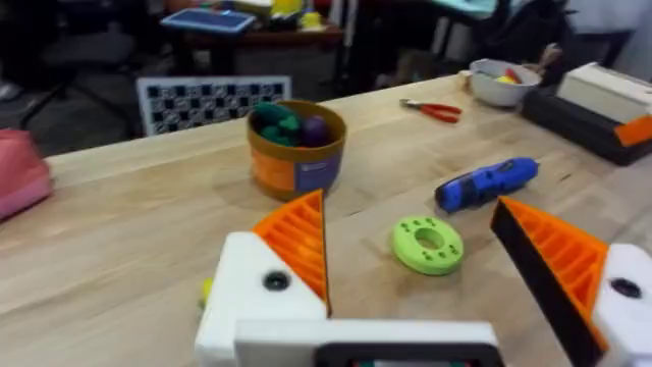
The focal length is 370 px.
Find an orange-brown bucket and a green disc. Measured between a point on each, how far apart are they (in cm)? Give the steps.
Orange-brown bucket: at (295, 171), depth ≈ 48.2 cm
Green disc: at (429, 248), depth ≈ 48.2 cm
Offset in the image plane ≈ 20.0 cm
Depth offset = 48.2 - 48.2 = 0.0 cm
Straight-line distance = sqrt(offset in the image plane^2 + depth offset^2) = sqrt(20.0^2 + 0.0^2) = 20.0 cm
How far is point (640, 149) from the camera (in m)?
0.687
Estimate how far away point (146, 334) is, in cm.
35.8
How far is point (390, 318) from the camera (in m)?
0.400
